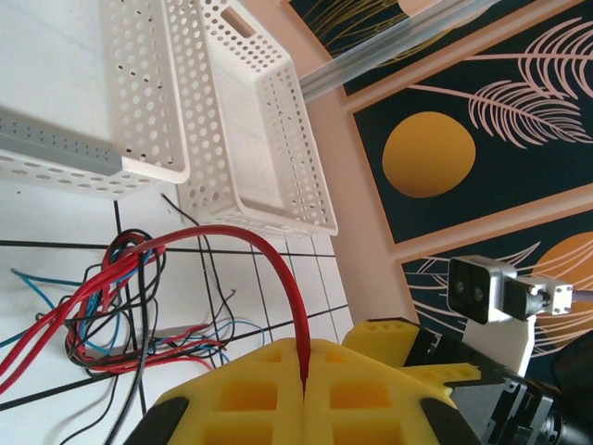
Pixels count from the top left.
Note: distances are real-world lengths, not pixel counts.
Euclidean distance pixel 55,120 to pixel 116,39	4.7 inches
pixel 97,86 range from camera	13.6 inches
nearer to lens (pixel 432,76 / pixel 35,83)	pixel 35,83
